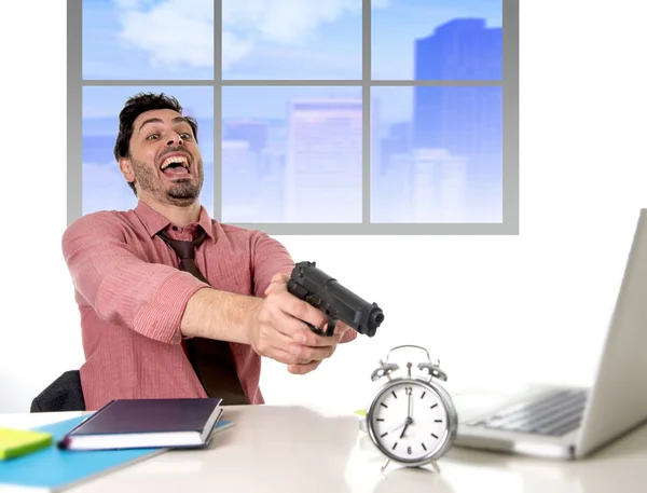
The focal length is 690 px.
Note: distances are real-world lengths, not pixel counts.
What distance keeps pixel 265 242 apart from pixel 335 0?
2.61m

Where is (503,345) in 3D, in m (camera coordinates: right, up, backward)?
(1.06, -0.59, -4.10)

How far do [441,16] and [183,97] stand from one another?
1.76 metres

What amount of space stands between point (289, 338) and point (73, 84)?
132 inches

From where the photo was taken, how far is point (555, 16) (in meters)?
4.11

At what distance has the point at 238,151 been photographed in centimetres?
446

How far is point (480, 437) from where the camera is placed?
1038mm

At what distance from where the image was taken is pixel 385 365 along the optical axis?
97cm

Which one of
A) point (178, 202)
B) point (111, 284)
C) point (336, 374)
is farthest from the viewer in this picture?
point (336, 374)

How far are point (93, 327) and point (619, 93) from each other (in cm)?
340

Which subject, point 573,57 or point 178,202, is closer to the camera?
point 178,202

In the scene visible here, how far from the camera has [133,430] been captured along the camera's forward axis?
3.42ft

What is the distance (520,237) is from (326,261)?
1183mm

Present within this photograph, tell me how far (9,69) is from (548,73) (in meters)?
3.18

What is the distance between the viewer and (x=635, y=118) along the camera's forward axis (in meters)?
4.07

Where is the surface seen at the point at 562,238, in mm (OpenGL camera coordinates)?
(1421, 45, -4121)

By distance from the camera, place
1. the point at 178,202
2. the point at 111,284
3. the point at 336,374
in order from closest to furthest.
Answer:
the point at 111,284
the point at 178,202
the point at 336,374

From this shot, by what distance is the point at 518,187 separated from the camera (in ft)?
13.8

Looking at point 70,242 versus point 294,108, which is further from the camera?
point 294,108

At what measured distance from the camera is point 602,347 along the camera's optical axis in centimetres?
88

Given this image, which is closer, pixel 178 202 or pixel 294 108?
pixel 178 202

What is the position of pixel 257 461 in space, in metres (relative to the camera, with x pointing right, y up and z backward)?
(-0.10, -0.31, -1.01)

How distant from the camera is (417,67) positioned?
4.51 meters
